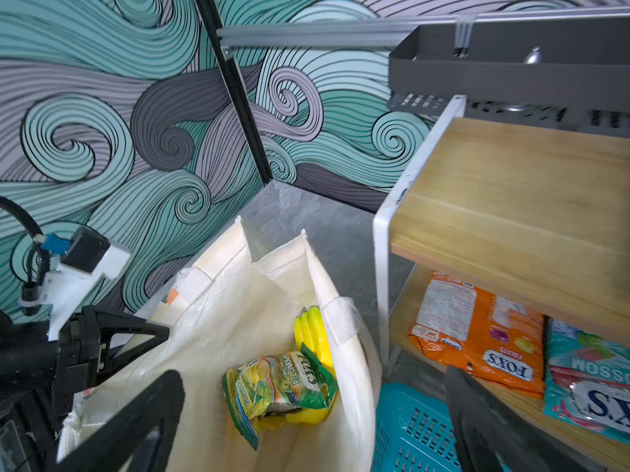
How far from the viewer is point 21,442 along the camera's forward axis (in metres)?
0.490

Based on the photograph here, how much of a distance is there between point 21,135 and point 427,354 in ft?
2.289

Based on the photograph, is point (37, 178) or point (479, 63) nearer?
point (479, 63)

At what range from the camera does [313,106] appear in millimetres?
635

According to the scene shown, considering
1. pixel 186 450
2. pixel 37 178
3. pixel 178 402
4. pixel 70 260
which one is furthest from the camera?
pixel 37 178

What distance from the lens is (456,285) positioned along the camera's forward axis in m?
0.337

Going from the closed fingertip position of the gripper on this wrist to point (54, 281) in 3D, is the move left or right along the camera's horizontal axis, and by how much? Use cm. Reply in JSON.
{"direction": "left", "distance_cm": 22.9}

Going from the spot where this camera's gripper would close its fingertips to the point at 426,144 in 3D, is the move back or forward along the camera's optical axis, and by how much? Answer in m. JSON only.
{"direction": "forward", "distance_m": 0.153}

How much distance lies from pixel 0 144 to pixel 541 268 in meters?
0.721

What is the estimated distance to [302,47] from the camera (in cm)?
54.9

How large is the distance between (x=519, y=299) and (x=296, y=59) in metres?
0.589

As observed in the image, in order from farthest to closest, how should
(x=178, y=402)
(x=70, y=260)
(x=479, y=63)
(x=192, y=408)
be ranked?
1. (x=192, y=408)
2. (x=479, y=63)
3. (x=70, y=260)
4. (x=178, y=402)

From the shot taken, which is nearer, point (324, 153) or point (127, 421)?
point (127, 421)

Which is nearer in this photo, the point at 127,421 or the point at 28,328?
the point at 127,421

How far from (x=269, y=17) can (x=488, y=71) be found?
1.528 feet

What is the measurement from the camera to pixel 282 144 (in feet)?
2.572

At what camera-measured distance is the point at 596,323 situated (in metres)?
0.158

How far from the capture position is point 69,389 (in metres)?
0.234

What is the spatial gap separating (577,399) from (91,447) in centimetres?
37.2

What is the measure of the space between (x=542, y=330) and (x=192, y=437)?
17.00 inches

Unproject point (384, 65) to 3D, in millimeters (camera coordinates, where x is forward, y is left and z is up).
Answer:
(482, -127, 291)

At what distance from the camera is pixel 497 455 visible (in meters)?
0.068

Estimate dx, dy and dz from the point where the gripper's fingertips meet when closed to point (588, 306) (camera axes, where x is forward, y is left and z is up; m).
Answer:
(0.067, -0.166, 0.010)

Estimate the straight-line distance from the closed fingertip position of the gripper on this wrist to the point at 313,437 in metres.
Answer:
0.358

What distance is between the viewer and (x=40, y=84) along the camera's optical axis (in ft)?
1.426

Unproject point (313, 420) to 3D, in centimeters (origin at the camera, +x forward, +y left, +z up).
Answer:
(37.0, 0.2, -23.8)

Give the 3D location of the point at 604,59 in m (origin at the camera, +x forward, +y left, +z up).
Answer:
(0.303, -0.328, 0.189)
